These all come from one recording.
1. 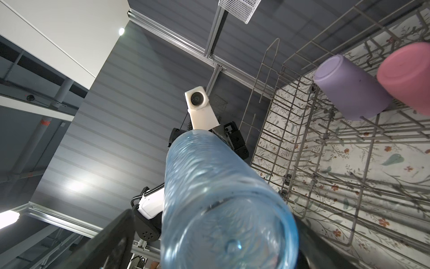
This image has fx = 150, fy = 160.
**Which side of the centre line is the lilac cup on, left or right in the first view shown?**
Right.

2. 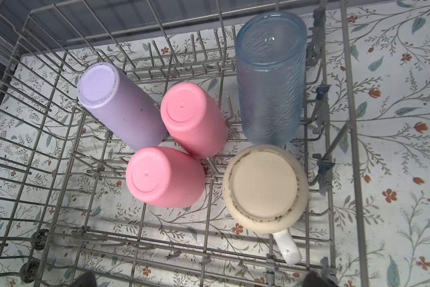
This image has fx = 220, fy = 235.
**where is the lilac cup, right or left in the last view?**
Left.

